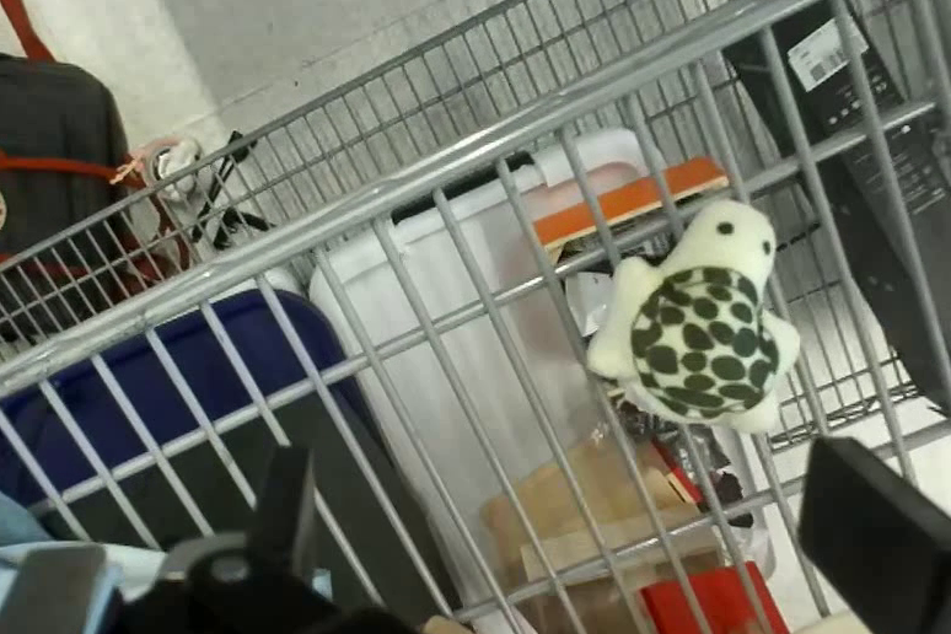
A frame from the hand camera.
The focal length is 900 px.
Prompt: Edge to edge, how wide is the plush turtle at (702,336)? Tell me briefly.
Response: To fit around the plush turtle at (702,336), the fingers should spread 0.055 meters.

